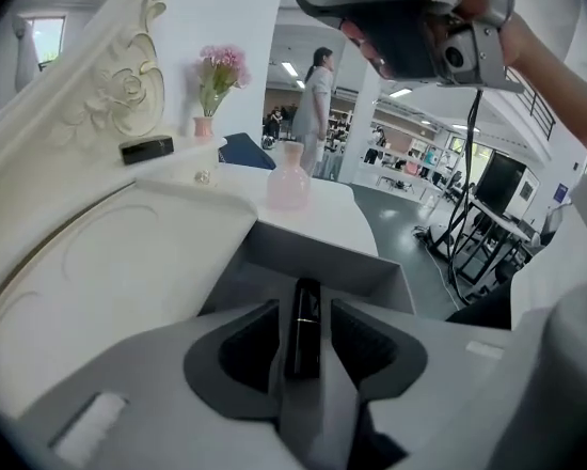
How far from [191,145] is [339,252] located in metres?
0.258

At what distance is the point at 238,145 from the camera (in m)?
0.568

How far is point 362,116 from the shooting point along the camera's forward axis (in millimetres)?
1873

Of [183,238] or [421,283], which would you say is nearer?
[183,238]

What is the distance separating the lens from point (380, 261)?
0.120 meters

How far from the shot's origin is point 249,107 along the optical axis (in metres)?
0.592

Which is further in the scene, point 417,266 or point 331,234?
point 417,266

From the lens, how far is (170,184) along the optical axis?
0.119 meters

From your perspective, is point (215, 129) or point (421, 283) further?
point (421, 283)

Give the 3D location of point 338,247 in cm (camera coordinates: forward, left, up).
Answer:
(12.1, -3.5, -1.0)

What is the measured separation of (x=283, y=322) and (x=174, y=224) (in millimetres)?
108

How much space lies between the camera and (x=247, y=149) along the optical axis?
2.047 feet

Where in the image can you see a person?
[316, 89]

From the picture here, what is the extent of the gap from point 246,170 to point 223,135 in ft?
0.790

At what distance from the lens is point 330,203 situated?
1.059 feet

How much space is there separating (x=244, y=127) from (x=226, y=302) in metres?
0.751

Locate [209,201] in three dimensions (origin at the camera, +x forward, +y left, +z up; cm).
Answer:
(11.7, 6.6, 2.6)

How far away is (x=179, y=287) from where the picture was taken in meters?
0.068
